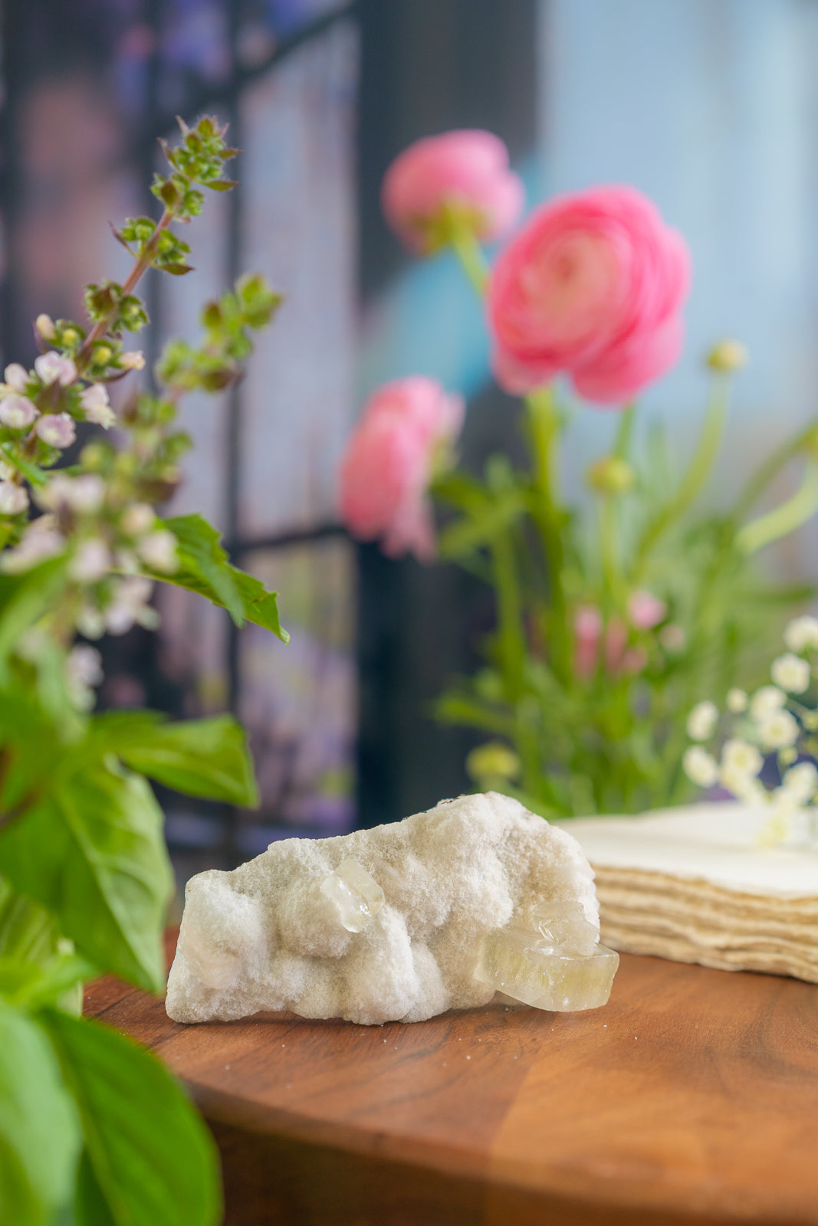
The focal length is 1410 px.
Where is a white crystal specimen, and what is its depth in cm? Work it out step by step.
Pixel: (402, 932)
Edges: (178, 950), (594, 892)
Apparent size = √((594 - 178)² + (950 - 892)²) = 420 px
Actual size ≈ 8.7 cm
Depth = focal length · actual size / apparent size = 1410 · 8.7 / 420 = 29.2 cm
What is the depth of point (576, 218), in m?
0.46
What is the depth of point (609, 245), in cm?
45.3
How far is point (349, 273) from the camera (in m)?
0.63
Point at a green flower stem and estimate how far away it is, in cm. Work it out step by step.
Pixel: (550, 522)
Edges: (540, 390), (562, 682)
Apparent size = √((562 - 540)² + (682 - 390)²) = 293 px
Actual size ≈ 10.5 cm
Depth = focal length · actual size / apparent size = 1410 · 10.5 / 293 = 50.5 cm
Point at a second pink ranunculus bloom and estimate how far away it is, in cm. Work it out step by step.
Pixel: (589, 297)
Edges: (517, 392), (650, 201)
Apparent size = √((650 - 517)² + (392 - 201)²) = 233 px
Actual size ≈ 7.6 cm
Depth = focal length · actual size / apparent size = 1410 · 7.6 / 233 = 46.0 cm
